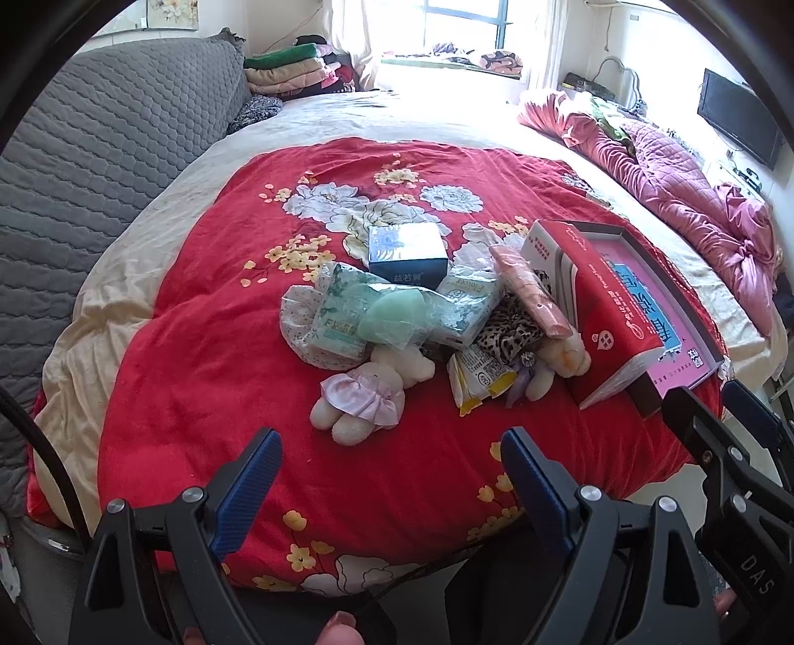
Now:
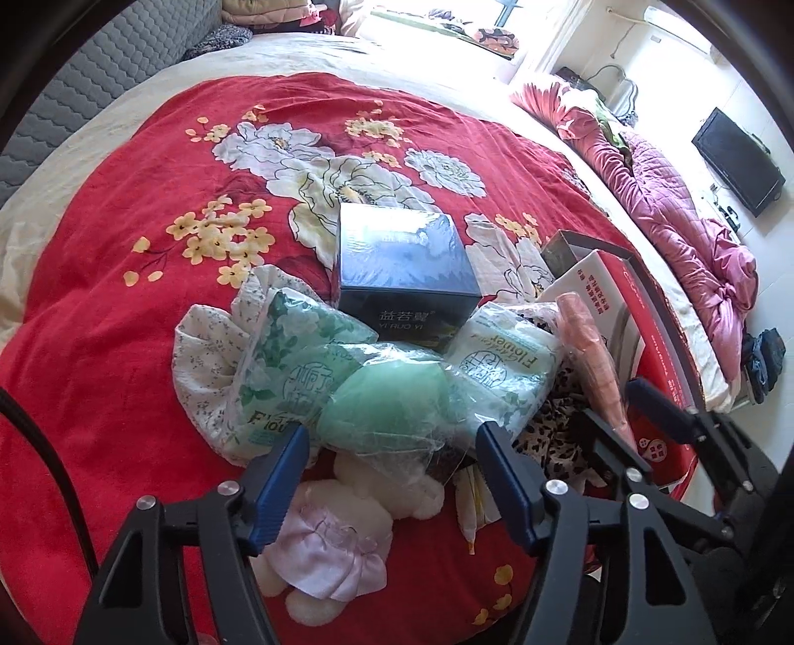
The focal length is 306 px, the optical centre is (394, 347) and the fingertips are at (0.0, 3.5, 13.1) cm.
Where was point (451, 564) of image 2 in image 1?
[446, 422]
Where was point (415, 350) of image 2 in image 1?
[410, 286]
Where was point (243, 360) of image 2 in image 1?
[321, 302]
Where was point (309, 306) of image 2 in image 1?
[353, 269]
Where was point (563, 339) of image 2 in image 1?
[497, 271]
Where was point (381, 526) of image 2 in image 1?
[394, 381]
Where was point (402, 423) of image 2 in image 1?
[400, 316]
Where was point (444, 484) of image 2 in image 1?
[435, 361]
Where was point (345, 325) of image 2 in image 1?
[371, 277]
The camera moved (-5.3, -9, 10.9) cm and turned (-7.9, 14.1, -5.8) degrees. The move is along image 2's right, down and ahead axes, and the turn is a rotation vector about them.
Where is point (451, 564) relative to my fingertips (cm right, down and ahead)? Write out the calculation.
Same point in image 1: (446, 422)
Lens distortion: too large to triangulate
Estimated depth ≈ 14.2 cm
Right of the camera ≈ 3.4 cm
Down from the camera ≈ 12.6 cm
From the fingertips = (right, down, depth) − fingertips = (3.4, 12.6, 14.2) − (0.0, 3.5, 13.1) = (3.4, 9.1, 1.1) cm
If I closed now, would that point be between the fingertips? no
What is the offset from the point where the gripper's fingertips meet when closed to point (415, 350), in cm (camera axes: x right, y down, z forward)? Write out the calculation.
Same point in image 1: (410, 286)
Lens distortion: small
Without the rotation = (410, 286) rotated by (7.9, -14.1, 5.8) degrees = (342, 237)
Parallax in y = 237 − 350 = -113 px
Pixels from centre = 237 − 347 = -110 px
Depth = (focal length × move down − pixels from centre × move ahead) / parallax = (306 × (-9) − (-110) × 10.9) / (-113) = (-2754 − (-1199)) / (-113) = -1555 / (-113) = 13.8 cm
Right of the camera = (x − centre x) × depth / focal length = (415 − 394) × 13.8 / 306 = 0.9 cm
Down from the camera = (y − centre y) × depth / focal length = (350 − 347) × 13.8 / 306 = 0.1 cm
From the fingertips = (right, down, depth) − fingertips = (0.9, 0.1, 13.8) − (0.0, 3.5, 13.1) = (0.9, -3.4, 0.7) cm
If I closed now, would that point be between the fingertips? no
